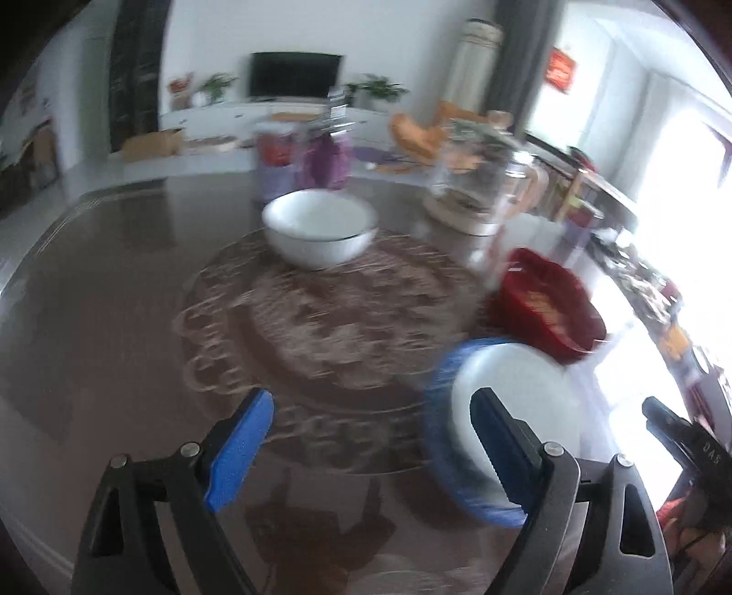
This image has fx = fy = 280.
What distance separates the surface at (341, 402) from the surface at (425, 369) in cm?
8.3 cm
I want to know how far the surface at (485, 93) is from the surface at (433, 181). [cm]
255.1 cm
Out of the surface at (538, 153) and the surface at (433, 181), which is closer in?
The surface at (433, 181)
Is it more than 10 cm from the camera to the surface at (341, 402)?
Yes
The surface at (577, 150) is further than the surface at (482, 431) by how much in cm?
143.5 cm
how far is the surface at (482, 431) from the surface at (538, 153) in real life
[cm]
253.3 cm
